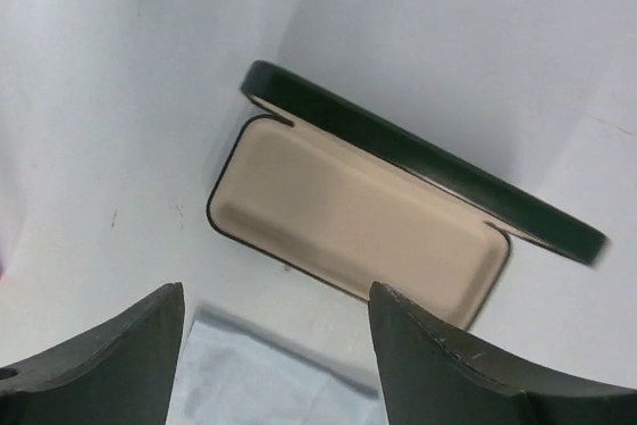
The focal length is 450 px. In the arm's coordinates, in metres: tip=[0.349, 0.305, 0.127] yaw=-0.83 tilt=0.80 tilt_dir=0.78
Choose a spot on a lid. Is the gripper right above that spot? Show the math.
Lid: at (271, 86)
Spot straight below the gripper: (284, 254)
Offset right in the picture ≈ -0.002 m
Offset up in the picture ≈ 0.074 m
Picture right, in the arm's axes = (cos(yaw), sin(yaw)) = (cos(-0.83), sin(-0.83)) = (0.675, -0.738)
Picture up, in the arm's axes = (-sin(yaw), cos(yaw)) = (0.738, 0.675)
Move = offset right * picture right + offset up * picture up = -0.002 * (0.675, -0.738) + 0.074 * (0.738, 0.675) = (0.053, 0.051) m
New position = tip + move = (0.349, 0.305) + (0.053, 0.051) = (0.402, 0.356) m
Distance to move = sqrt(0.053^2 + 0.051^2) = 0.074 m
Lined up (within 0.02 m)? 0.074 >= 0.02, so no
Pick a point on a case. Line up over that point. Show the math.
Case: at (327, 188)
Spot straight below the gripper: (284, 254)
Offset right in the picture ≈ 0.024 m
Offset up in the picture ≈ 0.039 m
Picture right, in the arm's axes = (cos(yaw), sin(yaw)) = (cos(-0.83), sin(-0.83)) = (0.675, -0.738)
Picture up, in the arm's axes = (-sin(yaw), cos(yaw)) = (0.738, 0.675)
Move = offset right * picture right + offset up * picture up = 0.024 * (0.675, -0.738) + 0.039 * (0.738, 0.675) = (0.045, 0.009) m
New position = tip + move = (0.349, 0.305) + (0.045, 0.009) = (0.394, 0.314) m
Distance to move = sqrt(0.045^2 + 0.009^2) = 0.046 m
Lined up before the move (within 0.02 m)? 0.046 >= 0.02, so no
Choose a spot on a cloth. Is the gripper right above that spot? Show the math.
Cloth: at (271, 401)
Spot straight below the gripper: (284, 254)
Offset right in the picture ≈ -0.009 m
Offset up in the picture ≈ -0.092 m
Picture right, in the arm's axes = (cos(yaw), sin(yaw)) = (cos(-0.83), sin(-0.83)) = (0.675, -0.738)
Picture up, in the arm's axes = (-sin(yaw), cos(yaw)) = (0.738, 0.675)
Move = offset right * picture right + offset up * picture up = -0.009 * (0.675, -0.738) + (-0.092) * (0.738, 0.675) = (-0.074, -0.055) m
New position = tip + move = (0.349, 0.305) + (-0.074, -0.055) = (0.275, 0.250) m
Distance to move = sqrt((-0.074)^2 + (-0.055)^2) = 0.092 m
Lined up (within 0.02 m)? 0.092 >= 0.02, so no
